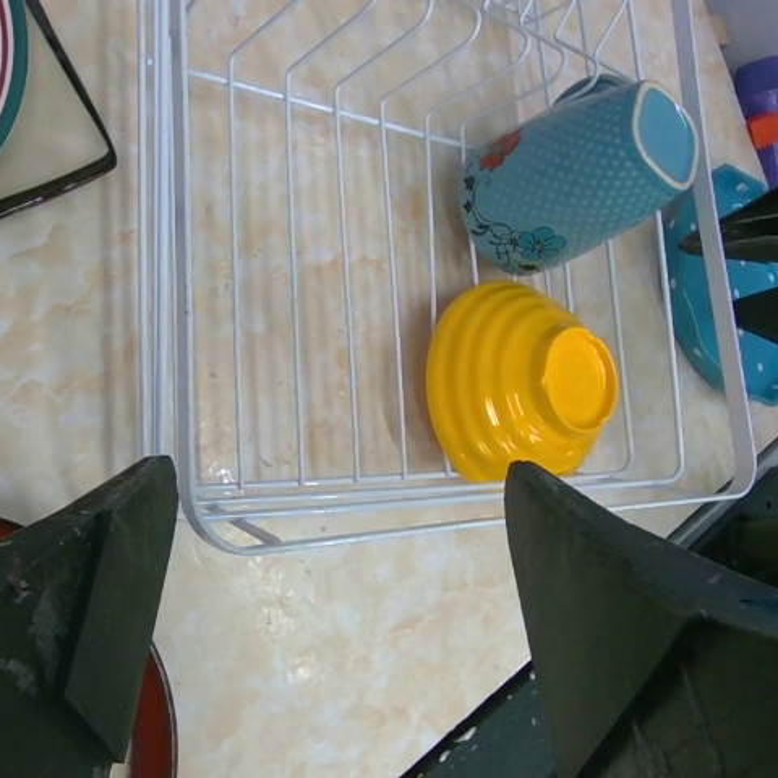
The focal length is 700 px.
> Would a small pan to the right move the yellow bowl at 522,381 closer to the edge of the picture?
No.
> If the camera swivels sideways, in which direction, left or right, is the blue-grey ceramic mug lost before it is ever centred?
Left.
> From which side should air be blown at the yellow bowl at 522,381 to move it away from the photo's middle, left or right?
Left.
